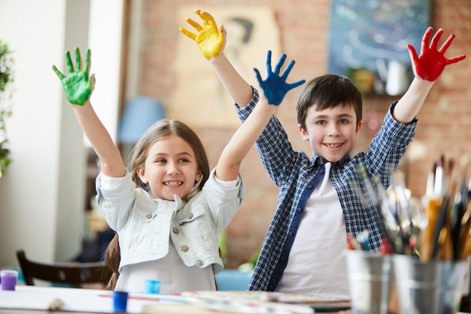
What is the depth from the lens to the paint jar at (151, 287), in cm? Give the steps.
Edge pixels: (144, 286), (160, 286)
Actual span parallel to the image plane ≈ 3.2 cm
Span in the image = 160 - 144 = 16 px
Focal length ≈ 1090 px
Depth = focal length * actual span / span in the image = 1090 * 3.2 / 16 = 218.0 cm
